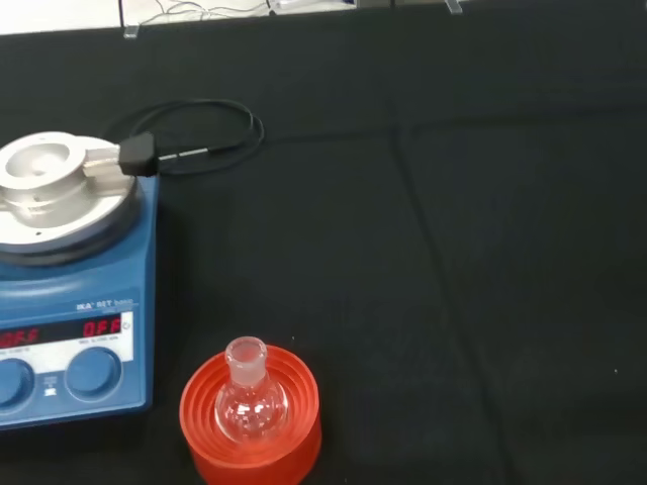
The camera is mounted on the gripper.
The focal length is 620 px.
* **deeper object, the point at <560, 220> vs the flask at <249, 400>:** the point at <560, 220>
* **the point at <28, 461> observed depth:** 446 millimetres
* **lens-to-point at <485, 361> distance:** 497 millimetres
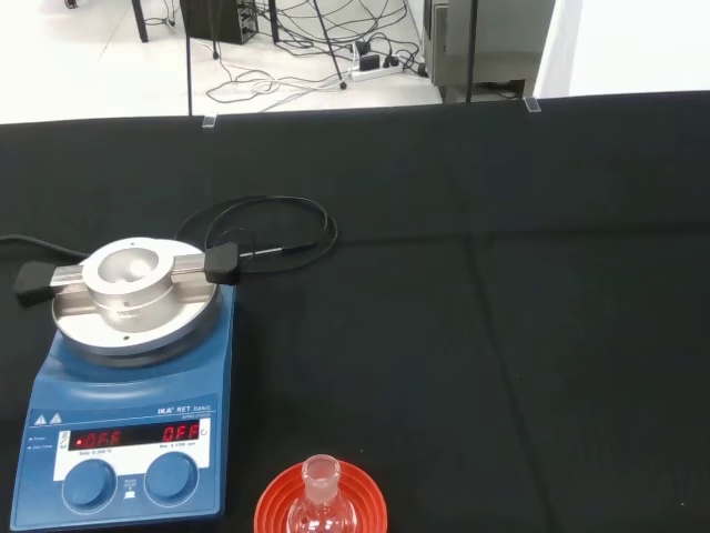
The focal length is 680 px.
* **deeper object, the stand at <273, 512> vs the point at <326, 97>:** the point at <326, 97>
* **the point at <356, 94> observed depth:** 2513 millimetres
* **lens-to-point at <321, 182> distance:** 886 millimetres
